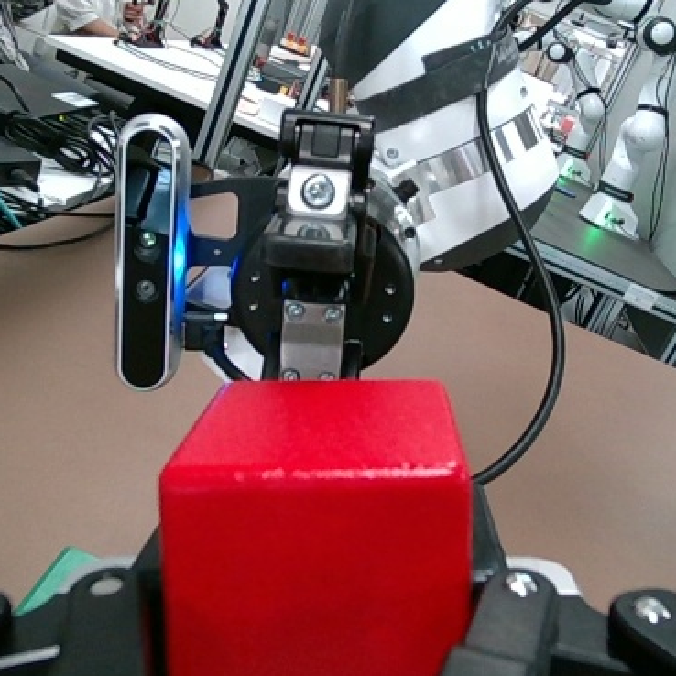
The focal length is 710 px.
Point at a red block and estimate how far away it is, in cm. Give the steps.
Position in the image: (316, 501)
Endpoints: (162, 533), (469, 533)
Span in pixels = 469 - 162 = 307 px
Actual span ≈ 5.0 cm
Depth = focal length * actual span / span in pixels = 710 * 5.0 / 307 = 11.6 cm
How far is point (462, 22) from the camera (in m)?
0.377
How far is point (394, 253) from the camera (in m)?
0.312
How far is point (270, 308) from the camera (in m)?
0.303
